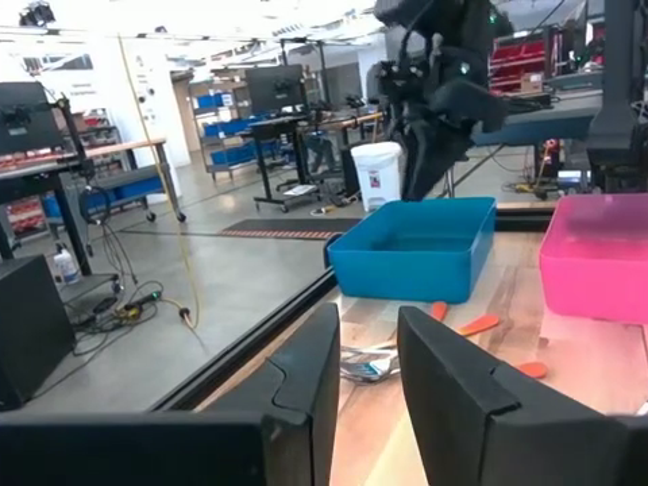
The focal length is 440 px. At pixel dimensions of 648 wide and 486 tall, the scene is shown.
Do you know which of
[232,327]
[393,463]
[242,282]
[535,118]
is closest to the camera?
[393,463]

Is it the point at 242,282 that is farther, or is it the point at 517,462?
the point at 242,282

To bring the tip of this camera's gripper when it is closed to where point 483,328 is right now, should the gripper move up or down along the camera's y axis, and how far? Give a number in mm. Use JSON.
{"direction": "down", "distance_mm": 69}

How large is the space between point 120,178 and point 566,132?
4545 millimetres

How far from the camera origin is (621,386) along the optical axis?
34.1 cm

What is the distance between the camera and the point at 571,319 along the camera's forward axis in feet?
1.455

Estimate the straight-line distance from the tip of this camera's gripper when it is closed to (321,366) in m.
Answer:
0.039

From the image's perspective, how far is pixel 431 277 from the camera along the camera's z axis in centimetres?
51.7

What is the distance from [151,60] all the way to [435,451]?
6071 mm

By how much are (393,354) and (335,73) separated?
534.9cm

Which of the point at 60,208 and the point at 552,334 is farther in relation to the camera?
the point at 60,208

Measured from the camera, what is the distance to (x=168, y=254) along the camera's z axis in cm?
402.3

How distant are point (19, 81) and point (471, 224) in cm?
310.2

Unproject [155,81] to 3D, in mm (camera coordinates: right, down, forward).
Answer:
(-2055, -1975, 5370)

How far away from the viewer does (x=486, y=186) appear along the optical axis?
347.0 cm

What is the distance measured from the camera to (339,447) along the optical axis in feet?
1.092

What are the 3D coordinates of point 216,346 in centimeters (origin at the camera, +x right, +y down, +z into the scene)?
(-56.4, 54.5, 230.5)

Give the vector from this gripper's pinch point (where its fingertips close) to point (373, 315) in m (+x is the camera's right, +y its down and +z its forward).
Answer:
(0.048, 0.067, 0.414)

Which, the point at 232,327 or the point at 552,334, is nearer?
the point at 552,334

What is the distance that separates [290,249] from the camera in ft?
11.850

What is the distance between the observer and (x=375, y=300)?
0.562 m

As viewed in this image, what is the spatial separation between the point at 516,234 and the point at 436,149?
1.173 feet

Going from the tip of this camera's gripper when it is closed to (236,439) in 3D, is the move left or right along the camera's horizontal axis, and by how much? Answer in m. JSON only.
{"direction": "left", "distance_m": 0.018}

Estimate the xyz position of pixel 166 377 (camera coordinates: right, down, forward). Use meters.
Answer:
(-0.759, 0.650, 2.108)

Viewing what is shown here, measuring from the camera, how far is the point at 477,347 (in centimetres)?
7.9

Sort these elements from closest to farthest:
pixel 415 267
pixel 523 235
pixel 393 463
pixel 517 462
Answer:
pixel 517 462
pixel 393 463
pixel 415 267
pixel 523 235

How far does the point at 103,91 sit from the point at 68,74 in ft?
1.284
